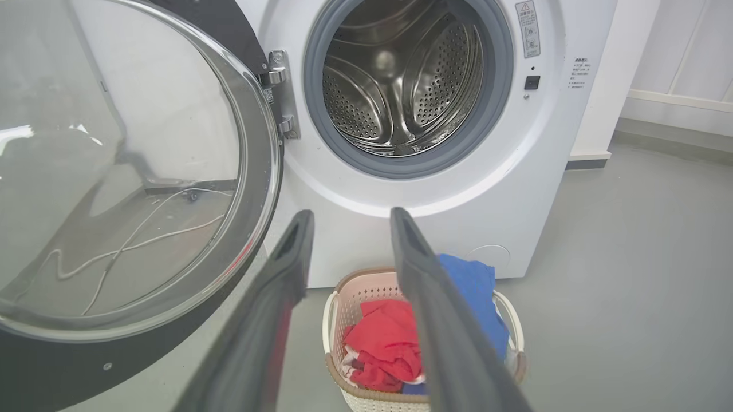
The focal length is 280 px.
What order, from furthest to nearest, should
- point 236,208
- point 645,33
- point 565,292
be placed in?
1. point 645,33
2. point 565,292
3. point 236,208

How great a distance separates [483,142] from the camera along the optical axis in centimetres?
51.6

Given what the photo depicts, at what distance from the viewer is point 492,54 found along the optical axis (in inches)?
17.48

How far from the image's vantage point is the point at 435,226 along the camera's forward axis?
1.935 ft

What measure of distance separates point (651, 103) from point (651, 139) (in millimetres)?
280

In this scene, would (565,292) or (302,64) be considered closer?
(302,64)

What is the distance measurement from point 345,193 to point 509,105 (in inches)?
13.24

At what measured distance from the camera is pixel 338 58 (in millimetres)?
756

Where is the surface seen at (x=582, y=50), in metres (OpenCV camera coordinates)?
(0.336, -0.229, 0.416)

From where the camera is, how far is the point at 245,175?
14.53 inches

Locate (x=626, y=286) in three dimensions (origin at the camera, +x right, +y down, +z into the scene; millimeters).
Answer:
(657, 221, 674)

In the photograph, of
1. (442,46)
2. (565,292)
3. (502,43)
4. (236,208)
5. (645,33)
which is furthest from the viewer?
(645,33)

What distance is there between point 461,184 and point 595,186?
88.3 cm

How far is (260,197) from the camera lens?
1.160ft

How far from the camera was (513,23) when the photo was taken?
41.5 cm

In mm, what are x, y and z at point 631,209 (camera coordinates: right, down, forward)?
(926, 39, 937)

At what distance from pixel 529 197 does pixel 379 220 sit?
303mm

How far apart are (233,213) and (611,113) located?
54.84 inches

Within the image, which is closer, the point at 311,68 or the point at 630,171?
the point at 311,68

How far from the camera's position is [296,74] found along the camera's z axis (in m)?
0.451

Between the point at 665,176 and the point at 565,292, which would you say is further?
the point at 665,176

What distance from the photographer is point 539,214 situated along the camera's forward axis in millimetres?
581

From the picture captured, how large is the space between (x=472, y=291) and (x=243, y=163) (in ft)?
1.355
